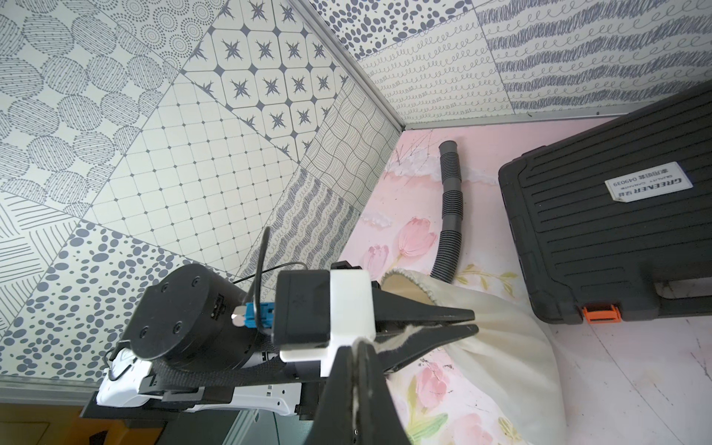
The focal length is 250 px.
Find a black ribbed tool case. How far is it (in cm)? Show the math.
Pixel: (597, 246)
Opposite edges: (605, 123), (616, 321)
Size in the image = sqrt((616 - 605)^2 + (321 - 123)^2) = 198 px
Physical size: about 28.3 cm
Depth = focal length * physical size / size in the image = 250 * 28.3 / 198 = 35.7 cm
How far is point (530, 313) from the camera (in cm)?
42.7
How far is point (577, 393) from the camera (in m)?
0.354
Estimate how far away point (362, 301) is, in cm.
11.6
